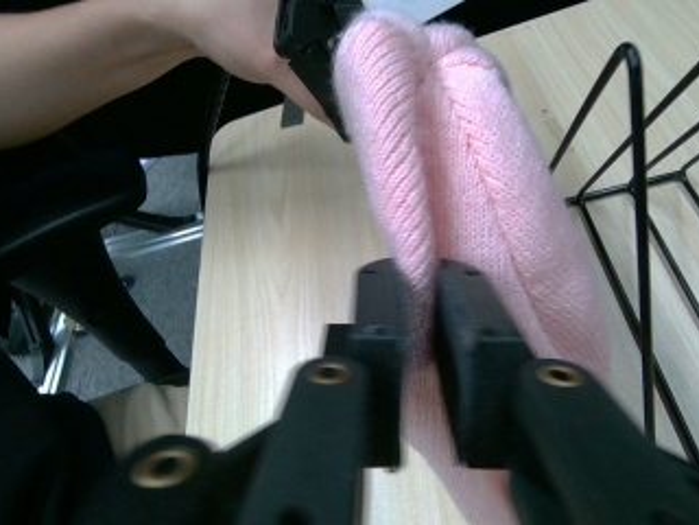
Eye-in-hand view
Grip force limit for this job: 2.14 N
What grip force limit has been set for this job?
The grip force limit is 2.14 N.
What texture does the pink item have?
Soft, ribbed knit
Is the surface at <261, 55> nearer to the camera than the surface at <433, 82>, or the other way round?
The surface at <433, 82>.
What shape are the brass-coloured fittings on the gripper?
They are round, like small rings.
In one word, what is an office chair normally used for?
Sitting
